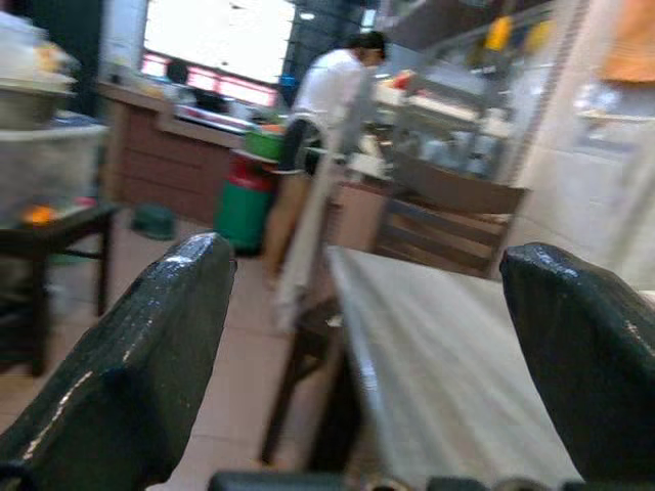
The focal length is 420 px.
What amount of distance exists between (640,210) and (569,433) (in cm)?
104.2

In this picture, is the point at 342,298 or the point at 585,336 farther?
the point at 342,298

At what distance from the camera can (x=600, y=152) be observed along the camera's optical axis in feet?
3.439

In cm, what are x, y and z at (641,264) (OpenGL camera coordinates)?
(66.2, -5.1, -87.7)

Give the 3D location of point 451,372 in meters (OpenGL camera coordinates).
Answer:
(0.119, -0.127, -0.397)

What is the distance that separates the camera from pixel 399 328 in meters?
0.454

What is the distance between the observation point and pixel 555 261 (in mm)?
83

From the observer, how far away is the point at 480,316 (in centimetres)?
54.5

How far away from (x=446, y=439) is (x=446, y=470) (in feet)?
0.101

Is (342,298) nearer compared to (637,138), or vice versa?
(342,298)

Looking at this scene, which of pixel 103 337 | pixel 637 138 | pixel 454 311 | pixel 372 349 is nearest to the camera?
pixel 103 337

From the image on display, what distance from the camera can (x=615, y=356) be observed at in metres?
0.065

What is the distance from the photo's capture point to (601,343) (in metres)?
0.067

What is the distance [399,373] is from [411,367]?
19 mm

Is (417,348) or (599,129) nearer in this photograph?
(417,348)

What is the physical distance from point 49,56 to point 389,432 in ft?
4.281

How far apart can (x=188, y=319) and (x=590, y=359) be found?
0.228 feet

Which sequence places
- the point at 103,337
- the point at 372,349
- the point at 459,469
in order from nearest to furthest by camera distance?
the point at 103,337 → the point at 459,469 → the point at 372,349

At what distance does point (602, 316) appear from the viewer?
6.7 centimetres

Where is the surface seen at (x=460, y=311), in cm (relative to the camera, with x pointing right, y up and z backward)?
(17.2, -9.3, -54.3)

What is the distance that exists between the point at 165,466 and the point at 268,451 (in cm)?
120.1

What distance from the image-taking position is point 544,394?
8.9 cm

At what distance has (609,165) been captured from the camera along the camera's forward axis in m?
1.011
